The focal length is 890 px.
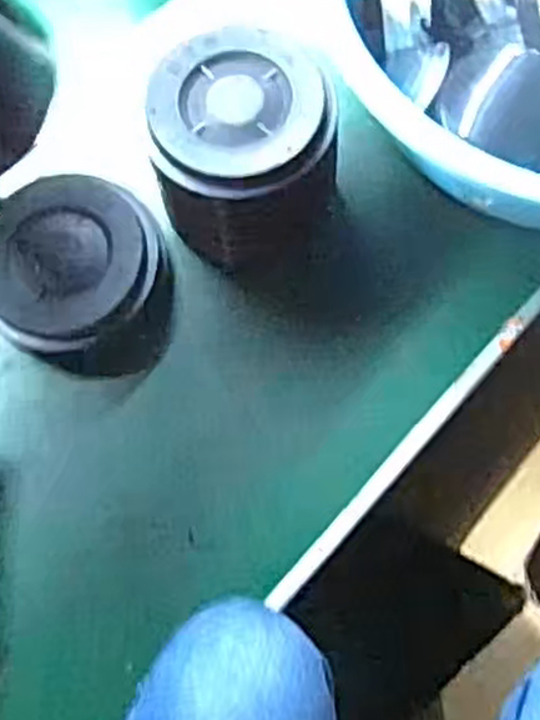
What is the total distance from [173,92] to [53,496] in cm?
26.7

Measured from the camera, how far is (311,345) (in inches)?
24.74

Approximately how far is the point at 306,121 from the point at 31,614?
0.340m

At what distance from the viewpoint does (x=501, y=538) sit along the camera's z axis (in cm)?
62.5

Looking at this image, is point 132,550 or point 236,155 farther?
point 132,550

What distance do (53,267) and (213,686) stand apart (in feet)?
0.930

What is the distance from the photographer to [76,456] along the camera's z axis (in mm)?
601

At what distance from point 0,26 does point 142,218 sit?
6.31 inches

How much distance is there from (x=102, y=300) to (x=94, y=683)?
231mm

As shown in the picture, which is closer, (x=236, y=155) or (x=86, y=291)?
(x=236, y=155)

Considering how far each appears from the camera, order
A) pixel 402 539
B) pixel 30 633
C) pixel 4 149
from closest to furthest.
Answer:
pixel 4 149 < pixel 30 633 < pixel 402 539

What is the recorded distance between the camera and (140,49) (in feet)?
2.265

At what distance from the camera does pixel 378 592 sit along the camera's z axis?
697 millimetres

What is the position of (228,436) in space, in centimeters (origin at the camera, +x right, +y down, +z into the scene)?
(-2.7, 4.8, 61.1)

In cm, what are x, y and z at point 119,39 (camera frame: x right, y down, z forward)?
(-12.1, -25.7, 69.1)

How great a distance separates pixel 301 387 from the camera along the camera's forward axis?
2.046 feet

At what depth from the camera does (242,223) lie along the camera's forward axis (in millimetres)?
623

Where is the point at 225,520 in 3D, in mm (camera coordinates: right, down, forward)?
(-28, 100, 596)

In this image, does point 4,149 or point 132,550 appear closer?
point 4,149

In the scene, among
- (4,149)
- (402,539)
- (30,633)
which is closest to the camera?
(4,149)

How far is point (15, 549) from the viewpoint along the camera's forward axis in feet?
1.915

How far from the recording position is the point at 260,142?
20.68 inches

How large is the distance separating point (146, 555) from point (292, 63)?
323mm
